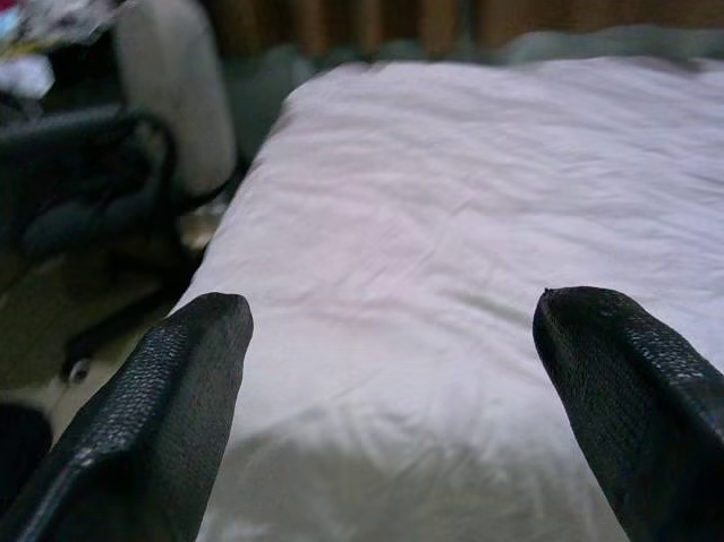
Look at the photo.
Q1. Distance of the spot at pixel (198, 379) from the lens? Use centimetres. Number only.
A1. 7

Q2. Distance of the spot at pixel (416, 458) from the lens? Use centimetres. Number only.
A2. 39

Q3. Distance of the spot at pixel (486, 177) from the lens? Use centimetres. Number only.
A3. 69

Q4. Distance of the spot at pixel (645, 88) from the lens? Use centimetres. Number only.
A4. 88

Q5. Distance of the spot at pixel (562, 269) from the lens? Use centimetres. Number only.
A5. 52

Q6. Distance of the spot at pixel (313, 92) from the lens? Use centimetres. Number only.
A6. 99

